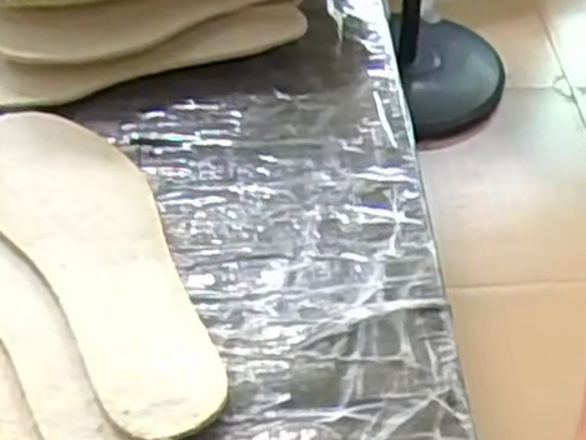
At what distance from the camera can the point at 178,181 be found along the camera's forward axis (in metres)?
0.593

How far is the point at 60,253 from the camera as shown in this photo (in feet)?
1.758

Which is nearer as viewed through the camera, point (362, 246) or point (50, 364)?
point (50, 364)

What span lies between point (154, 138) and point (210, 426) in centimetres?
22.4

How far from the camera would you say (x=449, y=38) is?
2067 millimetres

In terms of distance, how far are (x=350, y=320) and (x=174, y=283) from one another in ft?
0.335

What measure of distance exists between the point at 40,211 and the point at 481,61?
5.182 ft

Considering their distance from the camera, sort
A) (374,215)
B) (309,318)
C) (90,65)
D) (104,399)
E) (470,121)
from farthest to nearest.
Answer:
(470,121) > (90,65) > (374,215) > (309,318) > (104,399)

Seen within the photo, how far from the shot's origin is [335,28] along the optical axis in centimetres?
70.8

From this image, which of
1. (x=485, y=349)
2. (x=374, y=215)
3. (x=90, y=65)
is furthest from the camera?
(x=485, y=349)

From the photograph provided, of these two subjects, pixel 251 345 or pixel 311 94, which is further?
pixel 311 94

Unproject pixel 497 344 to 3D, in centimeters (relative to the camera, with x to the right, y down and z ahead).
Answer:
(32.7, 19.8, 150.1)

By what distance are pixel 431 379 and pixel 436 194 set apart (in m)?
1.270

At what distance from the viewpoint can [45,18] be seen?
24.99 inches

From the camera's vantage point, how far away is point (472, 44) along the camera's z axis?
6.752 ft

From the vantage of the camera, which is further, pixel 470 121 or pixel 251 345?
pixel 470 121

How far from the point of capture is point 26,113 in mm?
622

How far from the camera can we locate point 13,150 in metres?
0.594

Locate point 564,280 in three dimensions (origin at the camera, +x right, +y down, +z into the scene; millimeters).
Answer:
(456, 102, 1582)

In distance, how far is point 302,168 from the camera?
0.606 meters

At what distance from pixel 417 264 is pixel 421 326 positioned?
46mm

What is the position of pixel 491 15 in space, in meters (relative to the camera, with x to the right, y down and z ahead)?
(0.463, -0.476, 2.195)

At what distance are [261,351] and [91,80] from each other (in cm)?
24.9
